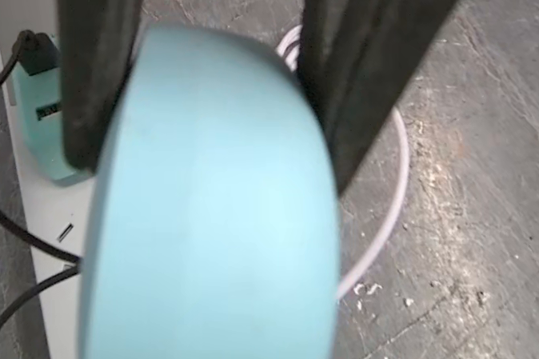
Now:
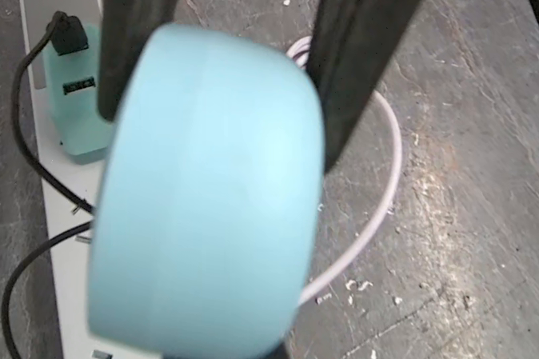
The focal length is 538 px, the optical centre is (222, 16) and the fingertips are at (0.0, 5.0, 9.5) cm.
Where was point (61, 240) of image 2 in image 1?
[48, 286]
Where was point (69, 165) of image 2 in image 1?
[52, 189]
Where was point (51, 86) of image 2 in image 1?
[24, 110]
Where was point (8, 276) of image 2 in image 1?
out of view
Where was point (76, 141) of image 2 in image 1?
[55, 167]
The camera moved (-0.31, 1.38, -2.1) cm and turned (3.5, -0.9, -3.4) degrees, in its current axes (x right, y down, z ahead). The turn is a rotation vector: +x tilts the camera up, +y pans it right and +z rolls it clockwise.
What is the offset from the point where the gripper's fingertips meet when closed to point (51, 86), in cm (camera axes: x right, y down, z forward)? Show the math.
Same point in image 1: (24, 110)
Lens distortion: small
Corrected for the turn = (24, 110) rotated by (-3.5, 0.9, 3.4) degrees = (25, 132)
Disparity in y = 132 − 86 = 46 px
Pixels from centre = 132 − 16 = 116 px
Depth = (focal length × move down − pixels from centre × move ahead) ÷ disparity = (538 × 1.38 − 116 × (-2.1)) ÷ 46 = (742.44 − (-243.6)) ÷ 46 = 986.04 ÷ 46 = 21.4 cm
Right of the camera ≈ -6.8 cm
Down from the camera ≈ 2.6 cm
Offset = (right, down, depth) − fingertips = (-6.8, 2.6, 21.4) − (0.0, 5.0, 9.5) = (-6.8, -2.4, 11.9) cm
Would closing now pinch that exact spot? no
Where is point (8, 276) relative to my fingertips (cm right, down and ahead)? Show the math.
Same point in image 1: out of view, so can't triangulate
Depth by eye ≈ 24.9 cm
Right of the camera ≈ -9.9 cm
Down from the camera ≈ 11.2 cm
Offset = (right, down, depth) − fingertips = (-9.9, 11.2, 24.9) − (0.0, 5.0, 9.5) = (-9.9, 6.2, 15.4) cm
Would closing now pinch that exact spot? no
